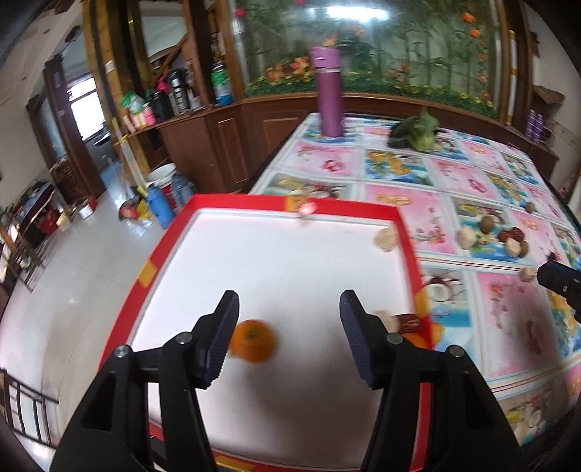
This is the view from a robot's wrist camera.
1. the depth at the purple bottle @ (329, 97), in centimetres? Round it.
43 centimetres
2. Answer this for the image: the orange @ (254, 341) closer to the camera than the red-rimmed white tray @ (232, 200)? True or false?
True
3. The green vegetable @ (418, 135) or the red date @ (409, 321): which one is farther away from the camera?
The green vegetable
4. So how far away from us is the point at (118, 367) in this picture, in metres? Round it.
0.05 metres
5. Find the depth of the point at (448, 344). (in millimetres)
145 millimetres
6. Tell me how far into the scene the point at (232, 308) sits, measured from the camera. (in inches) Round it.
4 inches
